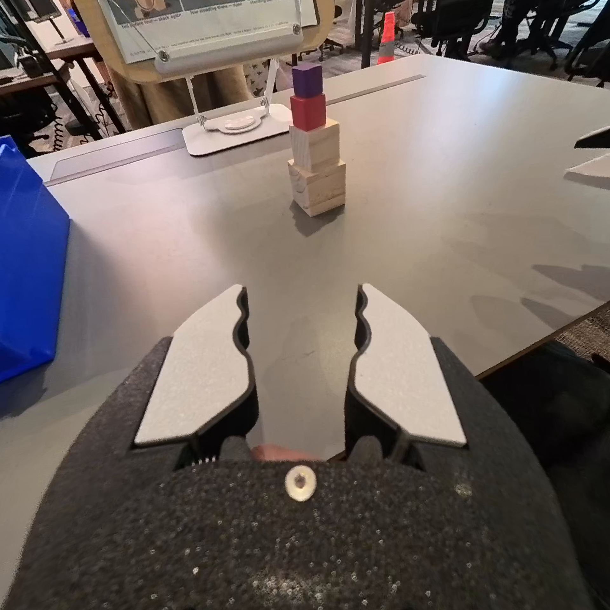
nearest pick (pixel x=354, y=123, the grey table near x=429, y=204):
The grey table near x=429, y=204.
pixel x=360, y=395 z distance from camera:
7 centimetres.
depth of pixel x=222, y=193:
38 centimetres.
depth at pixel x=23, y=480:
17 centimetres.
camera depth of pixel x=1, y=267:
21 centimetres.
